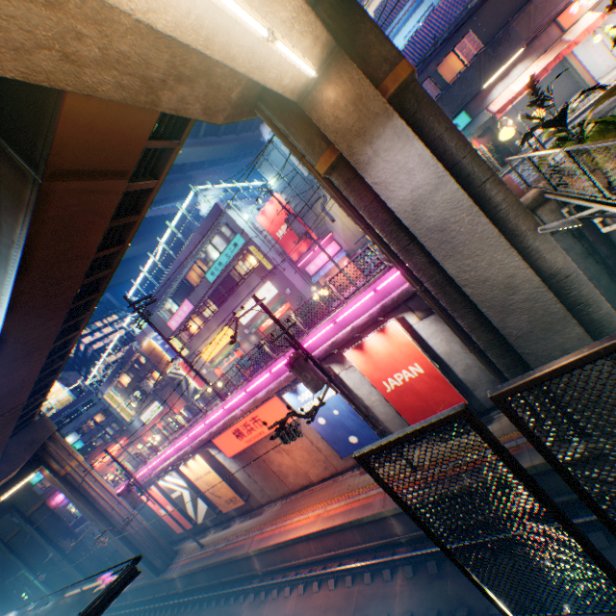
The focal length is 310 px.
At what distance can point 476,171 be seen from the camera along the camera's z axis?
760 cm

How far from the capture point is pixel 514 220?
7.71m

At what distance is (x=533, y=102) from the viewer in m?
7.55

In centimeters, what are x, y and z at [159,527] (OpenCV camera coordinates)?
(-1306, 1931, 2705)

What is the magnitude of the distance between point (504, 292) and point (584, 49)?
19.8 meters

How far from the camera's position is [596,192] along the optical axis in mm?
5551

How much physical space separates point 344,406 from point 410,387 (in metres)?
3.19

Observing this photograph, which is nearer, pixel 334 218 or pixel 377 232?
pixel 377 232

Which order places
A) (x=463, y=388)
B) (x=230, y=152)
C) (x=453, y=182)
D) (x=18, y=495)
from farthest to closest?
(x=230, y=152) → (x=18, y=495) → (x=463, y=388) → (x=453, y=182)

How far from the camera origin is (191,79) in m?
5.71

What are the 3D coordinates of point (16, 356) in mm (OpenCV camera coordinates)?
(-10243, 1710, 10836)

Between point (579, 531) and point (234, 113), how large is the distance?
9365 mm

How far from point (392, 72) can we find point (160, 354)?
39.4 m

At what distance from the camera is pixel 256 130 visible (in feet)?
149

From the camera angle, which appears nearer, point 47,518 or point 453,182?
point 453,182

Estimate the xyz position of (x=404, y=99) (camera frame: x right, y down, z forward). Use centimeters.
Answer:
(237, -510, 753)

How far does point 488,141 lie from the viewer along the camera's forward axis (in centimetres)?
1828

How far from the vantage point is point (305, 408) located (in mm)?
14797

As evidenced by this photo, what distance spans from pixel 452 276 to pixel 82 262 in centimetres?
1076

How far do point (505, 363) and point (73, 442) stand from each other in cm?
6460

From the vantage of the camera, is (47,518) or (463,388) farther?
(47,518)

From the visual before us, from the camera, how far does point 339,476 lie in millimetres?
16562

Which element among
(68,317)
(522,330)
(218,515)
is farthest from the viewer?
(218,515)
